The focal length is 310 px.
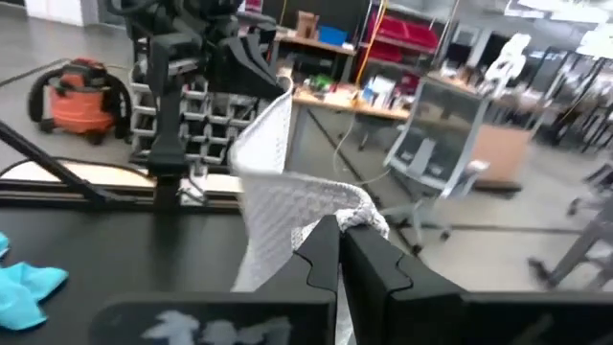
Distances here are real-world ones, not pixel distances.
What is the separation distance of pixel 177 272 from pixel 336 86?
8.056ft

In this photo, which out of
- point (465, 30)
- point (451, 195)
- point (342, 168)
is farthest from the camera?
point (465, 30)

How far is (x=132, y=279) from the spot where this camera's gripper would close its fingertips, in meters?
0.561

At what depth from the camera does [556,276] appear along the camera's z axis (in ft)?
7.878

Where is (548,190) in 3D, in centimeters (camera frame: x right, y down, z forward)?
(326.9, 21.5, 417.2)

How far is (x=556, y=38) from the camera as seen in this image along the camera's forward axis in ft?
14.475

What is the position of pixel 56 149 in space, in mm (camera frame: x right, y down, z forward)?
(-1841, -178, 2221)

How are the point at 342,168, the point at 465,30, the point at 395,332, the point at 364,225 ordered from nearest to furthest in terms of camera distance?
the point at 395,332 → the point at 364,225 → the point at 342,168 → the point at 465,30

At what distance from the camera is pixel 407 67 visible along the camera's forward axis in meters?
5.103

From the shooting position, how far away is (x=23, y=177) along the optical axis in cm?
68.1

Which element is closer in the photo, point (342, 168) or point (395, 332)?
point (395, 332)

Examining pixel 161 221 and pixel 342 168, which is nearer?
pixel 161 221

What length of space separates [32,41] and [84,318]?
4.895 m

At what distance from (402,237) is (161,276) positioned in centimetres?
216.2

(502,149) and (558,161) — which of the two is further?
(558,161)

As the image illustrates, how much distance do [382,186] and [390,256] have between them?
3.172 meters

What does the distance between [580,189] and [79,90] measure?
20.117 ft

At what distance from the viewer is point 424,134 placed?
2.328m

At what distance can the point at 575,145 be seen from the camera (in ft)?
16.488

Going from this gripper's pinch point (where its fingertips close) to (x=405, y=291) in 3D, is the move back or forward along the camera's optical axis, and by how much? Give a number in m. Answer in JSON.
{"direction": "back", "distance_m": 0.052}

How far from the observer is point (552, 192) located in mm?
4129

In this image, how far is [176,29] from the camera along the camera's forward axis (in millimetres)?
307

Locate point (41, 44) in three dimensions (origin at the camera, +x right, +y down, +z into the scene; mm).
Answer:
(-3308, -1606, 3779)

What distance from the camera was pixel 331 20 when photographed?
15.878ft

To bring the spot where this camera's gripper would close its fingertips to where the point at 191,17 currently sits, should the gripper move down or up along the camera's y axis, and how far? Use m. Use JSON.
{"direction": "up", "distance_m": 0.180}

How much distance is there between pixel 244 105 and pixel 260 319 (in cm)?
241.9

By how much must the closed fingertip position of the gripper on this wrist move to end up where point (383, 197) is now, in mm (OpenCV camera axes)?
(697, 204, 2820)
